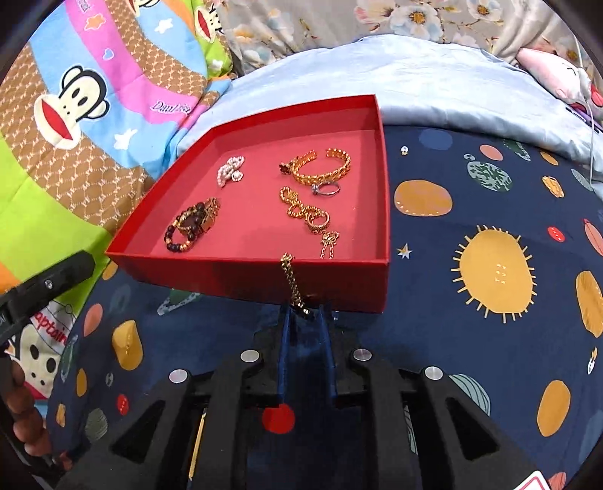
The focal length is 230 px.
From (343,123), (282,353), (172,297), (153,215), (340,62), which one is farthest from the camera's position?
(340,62)

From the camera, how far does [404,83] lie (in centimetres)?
27.8

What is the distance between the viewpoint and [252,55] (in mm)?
762

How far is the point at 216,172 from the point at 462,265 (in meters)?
0.301

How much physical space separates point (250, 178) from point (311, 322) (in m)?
0.186

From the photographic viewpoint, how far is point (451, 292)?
0.379ft

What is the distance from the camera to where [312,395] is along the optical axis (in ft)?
0.345

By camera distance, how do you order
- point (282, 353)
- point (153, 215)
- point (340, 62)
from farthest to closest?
point (340, 62)
point (153, 215)
point (282, 353)

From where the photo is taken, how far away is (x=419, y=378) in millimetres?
64

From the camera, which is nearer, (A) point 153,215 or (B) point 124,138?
(A) point 153,215

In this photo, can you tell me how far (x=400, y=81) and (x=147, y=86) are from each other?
1.904 feet

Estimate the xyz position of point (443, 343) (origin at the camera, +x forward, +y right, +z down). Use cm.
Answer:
(10.0, 7.4, 4.7)

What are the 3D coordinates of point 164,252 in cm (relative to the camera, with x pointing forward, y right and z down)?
(21.2, -14.3, -0.1)

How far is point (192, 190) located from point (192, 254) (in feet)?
0.397

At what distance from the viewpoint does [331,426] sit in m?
0.093

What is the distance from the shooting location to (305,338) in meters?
0.124

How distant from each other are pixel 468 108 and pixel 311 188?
0.770 feet

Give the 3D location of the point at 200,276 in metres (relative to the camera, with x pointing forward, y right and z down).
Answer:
(0.136, -0.064, 0.014)

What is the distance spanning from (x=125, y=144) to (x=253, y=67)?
32.38 inches

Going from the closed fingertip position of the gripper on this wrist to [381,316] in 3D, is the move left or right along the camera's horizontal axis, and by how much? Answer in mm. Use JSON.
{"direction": "right", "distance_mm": 42}

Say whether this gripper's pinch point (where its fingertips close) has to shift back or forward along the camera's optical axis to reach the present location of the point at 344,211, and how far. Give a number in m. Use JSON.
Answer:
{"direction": "forward", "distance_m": 0.050}

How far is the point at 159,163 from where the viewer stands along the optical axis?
1.061 ft

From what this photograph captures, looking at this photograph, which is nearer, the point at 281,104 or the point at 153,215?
the point at 153,215

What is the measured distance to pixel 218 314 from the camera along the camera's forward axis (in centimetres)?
14.9

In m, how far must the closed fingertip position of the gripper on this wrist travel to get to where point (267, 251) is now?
0.066

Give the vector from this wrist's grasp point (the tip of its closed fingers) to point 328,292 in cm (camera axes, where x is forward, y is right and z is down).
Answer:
(-1.7, 1.1, -1.8)

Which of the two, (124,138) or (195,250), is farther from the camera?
(124,138)
